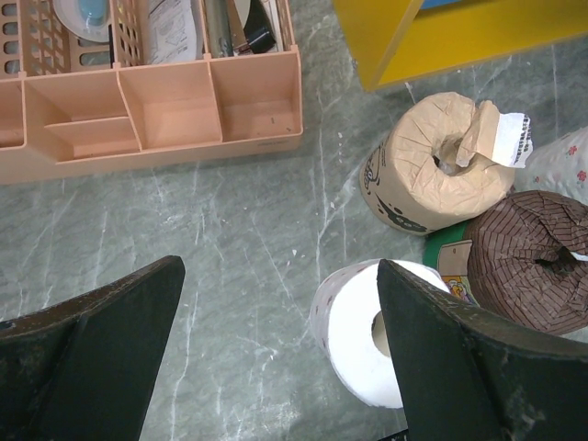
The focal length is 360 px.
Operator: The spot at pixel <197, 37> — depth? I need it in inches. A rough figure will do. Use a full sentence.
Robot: The spot at pixel <197, 37> appears at a camera distance of 14 in.
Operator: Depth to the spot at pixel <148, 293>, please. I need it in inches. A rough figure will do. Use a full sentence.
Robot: Measured from the camera, the spot at pixel <148, 293> is 5 in away.
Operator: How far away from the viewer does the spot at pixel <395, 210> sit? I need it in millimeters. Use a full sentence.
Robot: The spot at pixel <395, 210> lies at roughly 345 mm from the camera.
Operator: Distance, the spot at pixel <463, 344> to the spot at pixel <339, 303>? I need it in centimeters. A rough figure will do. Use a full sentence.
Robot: distance from the spot at pixel <463, 344> to the spot at pixel <339, 303> is roughly 20 cm
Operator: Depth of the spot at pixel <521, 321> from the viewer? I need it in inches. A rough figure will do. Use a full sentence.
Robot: In this image, the depth of the spot at pixel <521, 321> is roughly 11 in.
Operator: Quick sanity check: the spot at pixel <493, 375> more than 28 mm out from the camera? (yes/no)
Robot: yes
